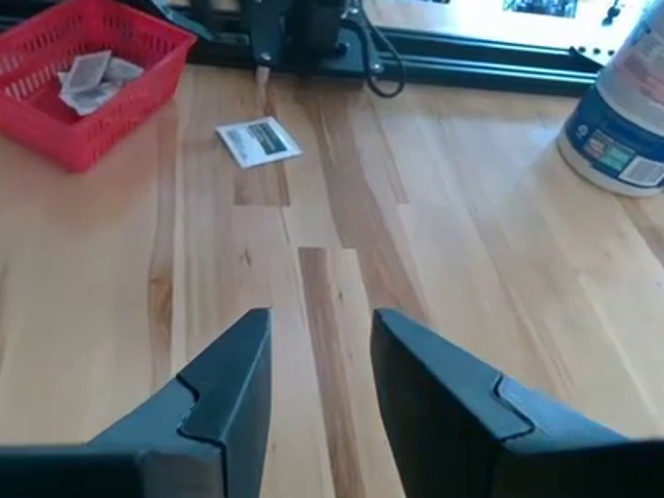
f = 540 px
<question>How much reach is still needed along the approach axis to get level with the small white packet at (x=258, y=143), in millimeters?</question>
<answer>357</answer>
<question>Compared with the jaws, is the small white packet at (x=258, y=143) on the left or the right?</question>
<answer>left</answer>
